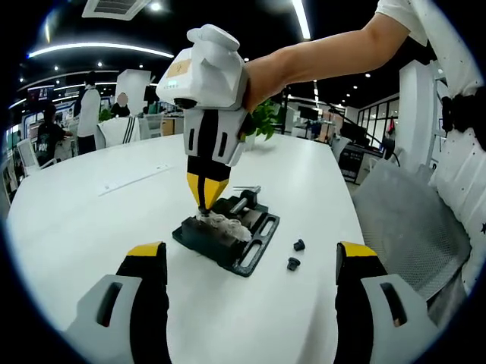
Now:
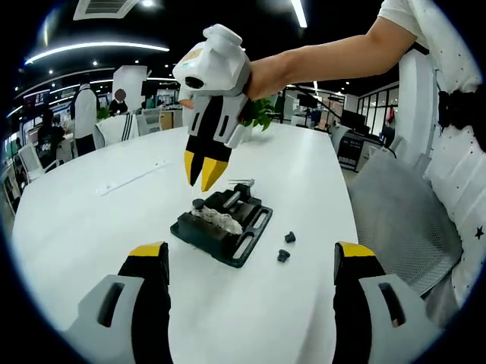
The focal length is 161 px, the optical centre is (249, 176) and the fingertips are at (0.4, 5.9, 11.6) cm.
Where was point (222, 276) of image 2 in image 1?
[229, 284]
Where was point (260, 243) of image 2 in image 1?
[267, 250]
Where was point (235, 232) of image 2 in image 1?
[243, 239]
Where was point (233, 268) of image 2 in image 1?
[241, 276]
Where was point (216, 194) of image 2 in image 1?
[221, 200]
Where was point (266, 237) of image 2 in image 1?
[274, 245]
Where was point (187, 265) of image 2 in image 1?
[191, 271]
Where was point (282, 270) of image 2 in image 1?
[292, 279]
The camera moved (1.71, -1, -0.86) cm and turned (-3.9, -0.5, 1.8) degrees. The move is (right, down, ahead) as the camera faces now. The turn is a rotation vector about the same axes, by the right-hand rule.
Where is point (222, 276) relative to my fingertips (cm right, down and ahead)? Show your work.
In image 1: (229, 284)
Lens distortion: too large to triangulate
Depth ≈ 18.9 cm
Right of the camera ≈ -3.7 cm
Down from the camera ≈ 13.8 cm
Offset = (right, down, depth) − fingertips = (-3.7, 13.8, 18.9) − (0.4, 5.9, 11.6) = (-4.1, 7.9, 7.3) cm
Would closing now pinch that exact spot? no
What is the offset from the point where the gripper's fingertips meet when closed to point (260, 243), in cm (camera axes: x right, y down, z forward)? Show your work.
In image 1: (267, 250)
Lens distortion: too large to triangulate
Depth ≈ 25.5 cm
Right of the camera ≈ 1.8 cm
Down from the camera ≈ 11.2 cm
Offset = (right, down, depth) − fingertips = (1.8, 11.2, 25.5) − (0.4, 5.9, 11.6) = (1.4, 5.3, 13.9) cm
Would closing now pinch that exact spot? no
